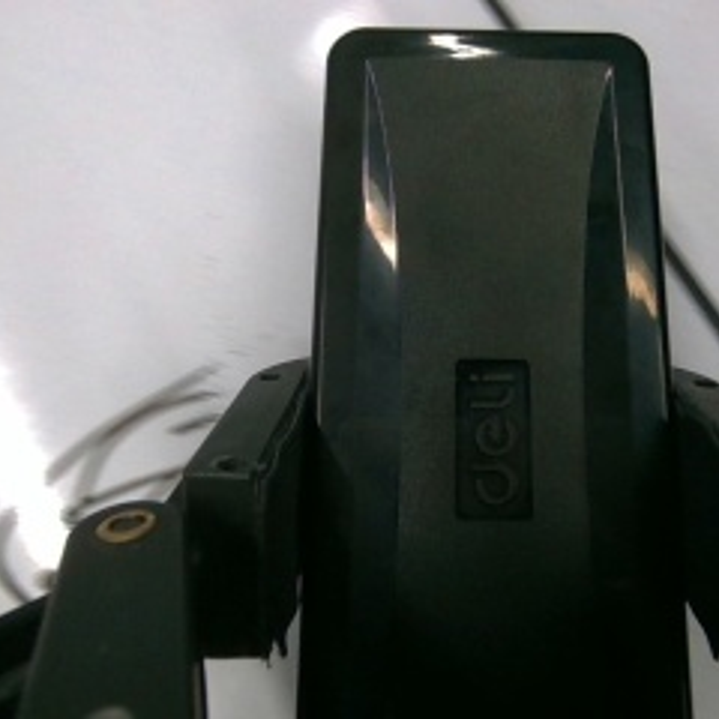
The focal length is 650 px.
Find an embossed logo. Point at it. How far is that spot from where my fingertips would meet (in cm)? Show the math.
Where the fingertips would meet: pixel (463, 409), depth ≈ 11.2 cm
Embossed logo: pixel (495, 462), depth ≈ 7.6 cm
Forward = object depth - fingertip depth = 7.6 - 11.2 = -3.6 cm
Right of the fingertips ≈ 0.1 cm
Down from the fingertips ≈ 0.4 cm
Straight-line distance = √(forward² + right² + down²) = √((-3.6)² + 0.1² + 0.4²) = 3.6 cm
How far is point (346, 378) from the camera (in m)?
0.078
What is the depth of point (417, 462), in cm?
7.6
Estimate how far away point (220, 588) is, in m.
0.064
